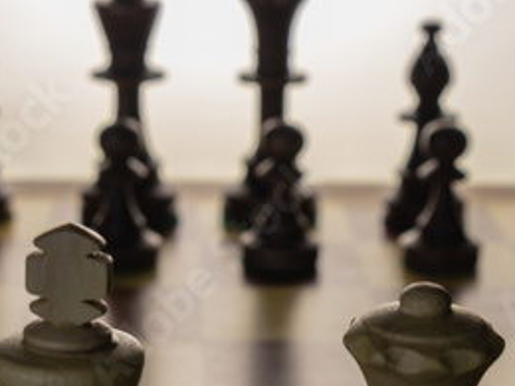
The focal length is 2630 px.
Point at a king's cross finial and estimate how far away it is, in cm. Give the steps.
Pixel: (70, 276)
Edges: (68, 325), (70, 224)
Span in pixels = sqrt((70 - 68)^2 + (325 - 224)^2) = 101 px
Physical span: about 1.6 cm
Depth = focal length * physical span / span in pixels = 2630 * 1.6 / 101 = 41.7 cm
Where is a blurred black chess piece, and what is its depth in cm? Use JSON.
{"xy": [270, 84], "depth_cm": 80.5}
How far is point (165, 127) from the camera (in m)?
0.962
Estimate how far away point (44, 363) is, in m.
0.416
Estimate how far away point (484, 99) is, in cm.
97.1
